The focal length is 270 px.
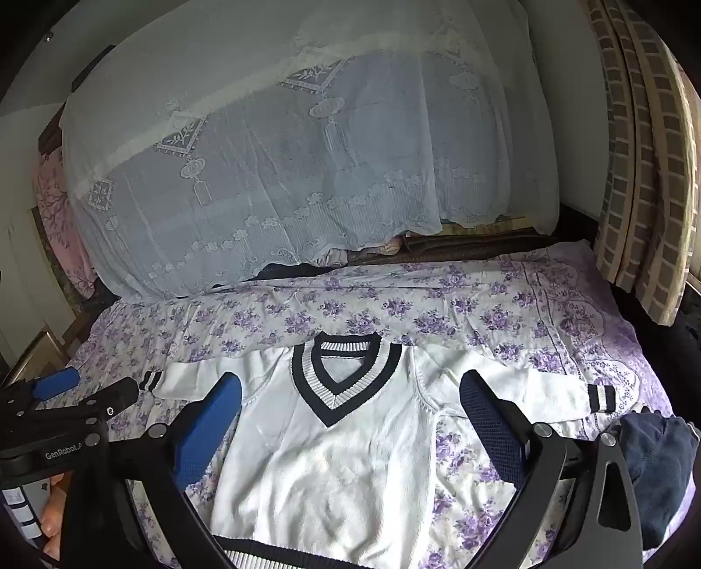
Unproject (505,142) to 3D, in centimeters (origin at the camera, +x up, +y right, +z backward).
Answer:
(44.4, 43.7, -58.7)

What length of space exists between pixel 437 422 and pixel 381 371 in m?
0.149

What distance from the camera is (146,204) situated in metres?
0.690

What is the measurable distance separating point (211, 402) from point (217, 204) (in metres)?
0.815

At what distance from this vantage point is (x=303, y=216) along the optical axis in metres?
0.760

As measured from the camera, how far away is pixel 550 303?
20.62 inches

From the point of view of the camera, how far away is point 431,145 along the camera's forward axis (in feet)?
1.965

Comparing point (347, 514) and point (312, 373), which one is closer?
point (347, 514)

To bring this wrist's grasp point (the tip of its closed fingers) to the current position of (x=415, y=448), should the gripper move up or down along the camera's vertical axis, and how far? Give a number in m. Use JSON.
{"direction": "down", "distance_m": 0.187}

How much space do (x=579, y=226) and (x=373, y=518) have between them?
0.929 metres

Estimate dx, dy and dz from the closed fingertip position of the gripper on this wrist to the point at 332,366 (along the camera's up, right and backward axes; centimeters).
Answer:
(-10.0, -4.1, -39.6)

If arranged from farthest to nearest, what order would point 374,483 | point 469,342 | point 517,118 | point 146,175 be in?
point 146,175 > point 517,118 > point 469,342 > point 374,483

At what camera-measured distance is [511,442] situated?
0.067 meters

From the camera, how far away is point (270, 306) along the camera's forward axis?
0.713 m

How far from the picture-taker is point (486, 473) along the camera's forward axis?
0.942 feet

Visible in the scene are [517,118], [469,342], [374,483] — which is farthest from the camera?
[517,118]

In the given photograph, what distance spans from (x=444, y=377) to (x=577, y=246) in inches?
22.42

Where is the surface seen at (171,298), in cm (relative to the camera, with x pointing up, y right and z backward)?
(-0.3, -72.8, -91.1)

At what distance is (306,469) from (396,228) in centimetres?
62.8

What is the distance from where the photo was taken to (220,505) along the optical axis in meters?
0.283

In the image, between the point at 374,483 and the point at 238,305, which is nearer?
the point at 374,483

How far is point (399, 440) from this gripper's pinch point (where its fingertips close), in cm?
30.6

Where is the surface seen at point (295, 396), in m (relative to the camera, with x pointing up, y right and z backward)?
(-0.183, -0.105, -0.471)

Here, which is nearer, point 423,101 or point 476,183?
point 423,101

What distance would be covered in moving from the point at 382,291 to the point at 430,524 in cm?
51.1

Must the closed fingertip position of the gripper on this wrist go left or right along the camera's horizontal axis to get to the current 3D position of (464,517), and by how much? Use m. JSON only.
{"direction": "right", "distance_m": 0.145}

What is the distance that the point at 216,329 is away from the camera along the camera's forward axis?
2.189ft
